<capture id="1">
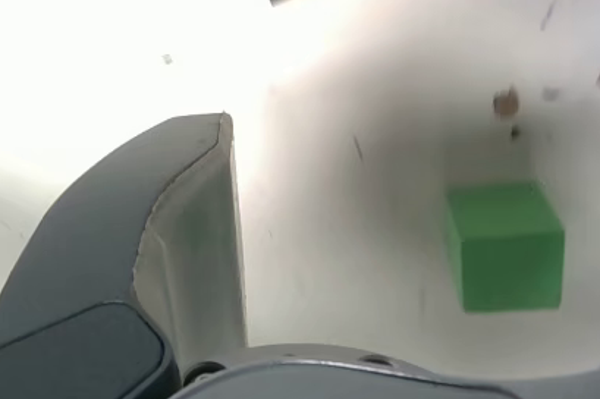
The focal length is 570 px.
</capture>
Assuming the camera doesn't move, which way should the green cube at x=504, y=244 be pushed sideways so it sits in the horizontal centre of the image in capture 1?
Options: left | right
left

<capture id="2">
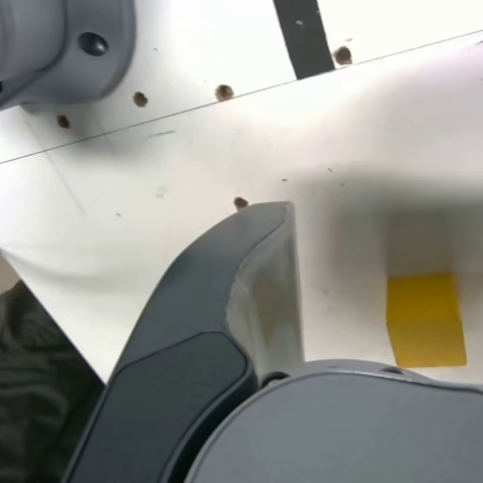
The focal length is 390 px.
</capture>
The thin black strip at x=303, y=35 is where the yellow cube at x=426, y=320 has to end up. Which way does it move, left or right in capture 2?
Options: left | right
left

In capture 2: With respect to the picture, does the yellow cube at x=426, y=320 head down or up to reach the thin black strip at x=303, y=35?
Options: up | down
up

